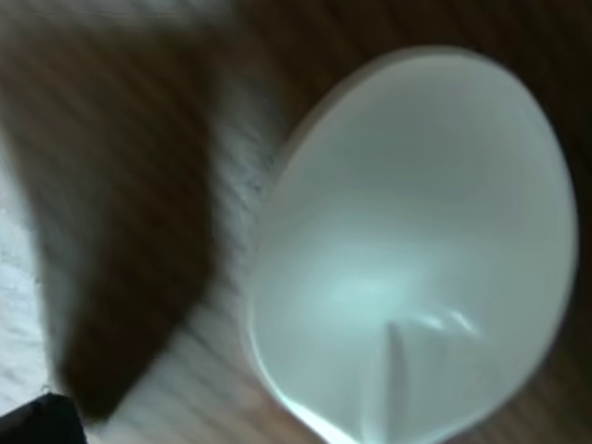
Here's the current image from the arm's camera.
how much do i slide the jaws over and up or down so they're lined up on the white spoon
A) right by 9 millimetres / up by 33 millimetres
B) right by 9 millimetres / down by 33 millimetres
A
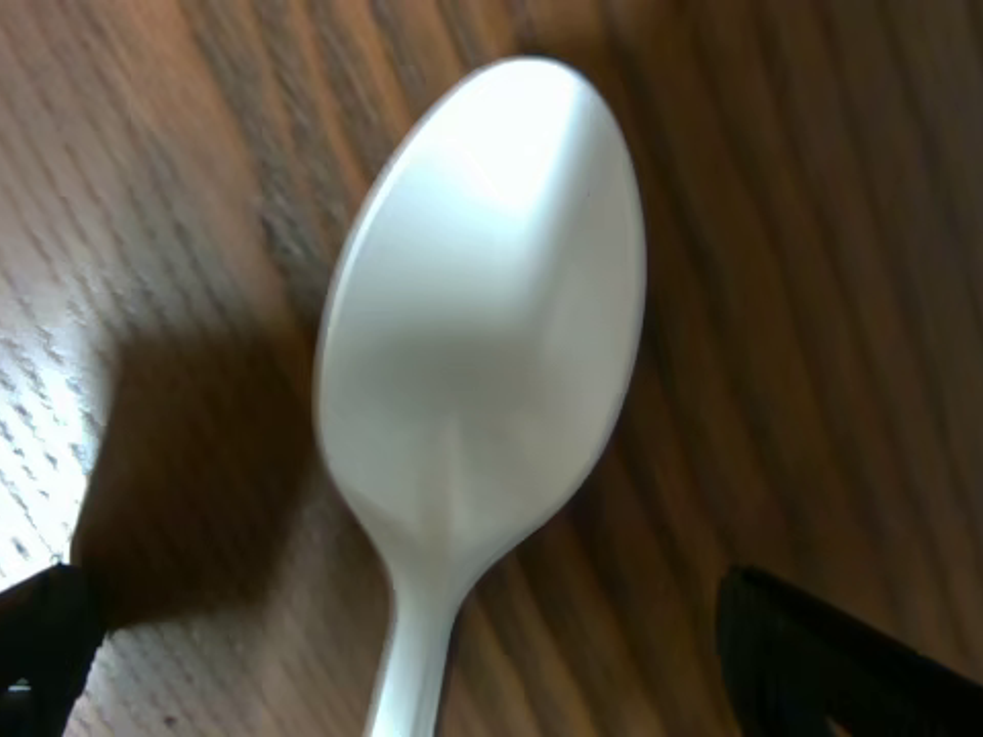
how much do i slide the jaws over and up or down so they're lined up on the white spoon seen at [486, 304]
A) right by 13 millimetres / down by 41 millimetres
B) right by 13 millimetres / up by 41 millimetres
B
